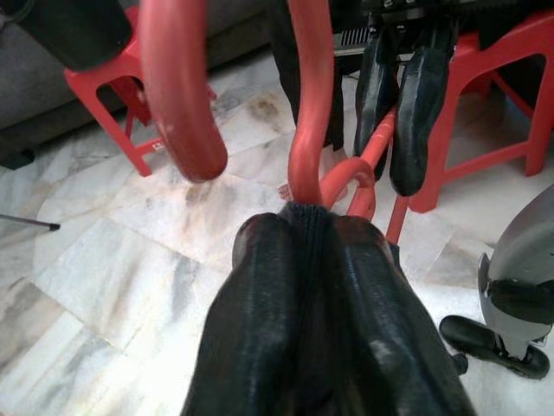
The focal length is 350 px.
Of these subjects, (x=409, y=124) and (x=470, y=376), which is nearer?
(x=409, y=124)

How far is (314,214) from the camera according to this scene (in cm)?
8.5

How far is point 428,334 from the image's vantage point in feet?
0.205

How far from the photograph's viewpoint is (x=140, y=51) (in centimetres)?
6.2

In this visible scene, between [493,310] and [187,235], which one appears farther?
[187,235]

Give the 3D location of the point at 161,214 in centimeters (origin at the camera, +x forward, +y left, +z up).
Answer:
(116.9, 39.4, -2.9)

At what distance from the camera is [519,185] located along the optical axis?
861 mm

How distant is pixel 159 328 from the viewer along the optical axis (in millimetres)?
960

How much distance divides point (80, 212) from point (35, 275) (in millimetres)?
257

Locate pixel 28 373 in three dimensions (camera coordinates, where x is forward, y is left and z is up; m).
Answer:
(1.016, 0.734, -0.490)

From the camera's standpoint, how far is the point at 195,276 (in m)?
1.009

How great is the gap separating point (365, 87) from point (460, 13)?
0.055m

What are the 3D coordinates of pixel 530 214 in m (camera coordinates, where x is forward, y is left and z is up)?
(0.348, -0.253, -0.009)

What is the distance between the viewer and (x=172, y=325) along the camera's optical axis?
95.3 cm

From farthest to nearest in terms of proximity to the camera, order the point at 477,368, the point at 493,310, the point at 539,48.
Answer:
the point at 477,368, the point at 539,48, the point at 493,310

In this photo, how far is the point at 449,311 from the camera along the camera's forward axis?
2.498ft

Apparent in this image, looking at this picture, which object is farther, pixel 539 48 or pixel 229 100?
pixel 229 100

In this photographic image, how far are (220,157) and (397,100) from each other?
122mm

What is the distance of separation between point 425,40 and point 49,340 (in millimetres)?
1267

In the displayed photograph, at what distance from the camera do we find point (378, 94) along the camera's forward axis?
16.5cm

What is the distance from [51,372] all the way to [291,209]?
47.92 inches

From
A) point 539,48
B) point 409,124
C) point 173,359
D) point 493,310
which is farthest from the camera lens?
point 173,359

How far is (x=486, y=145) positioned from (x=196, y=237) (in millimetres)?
860
